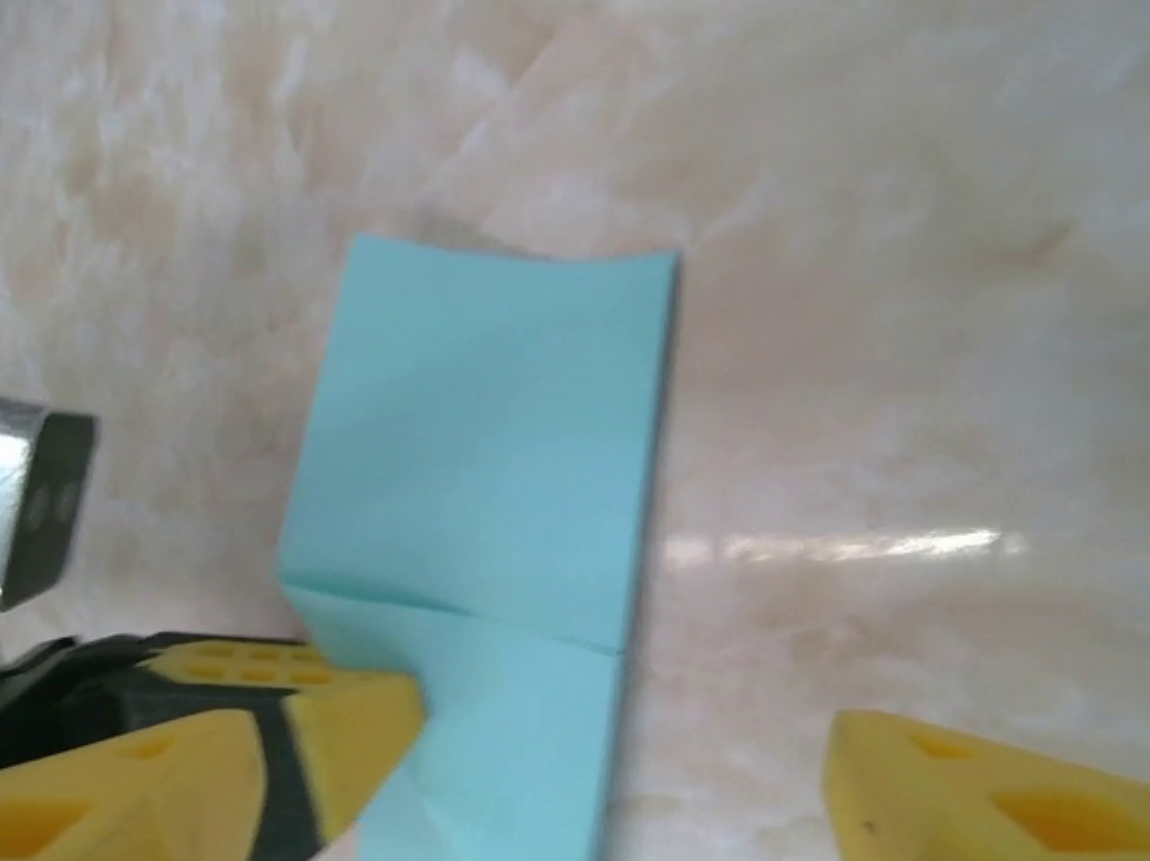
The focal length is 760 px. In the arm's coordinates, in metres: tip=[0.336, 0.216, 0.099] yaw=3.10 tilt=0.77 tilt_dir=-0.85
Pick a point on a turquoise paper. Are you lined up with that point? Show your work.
Turquoise paper: at (459, 549)
Spot straight below the gripper: (773, 643)
Error right in the image ≈ -0.086 m
Error up in the image ≈ 0.020 m
Image right, in the arm's axes = (cos(yaw), sin(yaw)) = (cos(3.10), sin(3.10)) = (-0.999, 0.042)
Image up, in the arm's axes = (-sin(yaw), cos(yaw)) = (-0.042, -0.999)
Move = error right × image right + error up × image up = -0.086 × (-0.999, 0.042) + 0.020 × (-0.042, -0.999) = (0.085, -0.024) m
New position = tip + move = (0.336, 0.216) + (0.085, -0.024) = (0.421, 0.192) m
Length of the move = √(0.085² + (-0.024)²) = 0.088 m
Lined up (within 0.02 m)? 0.088 ≥ 0.02, so no
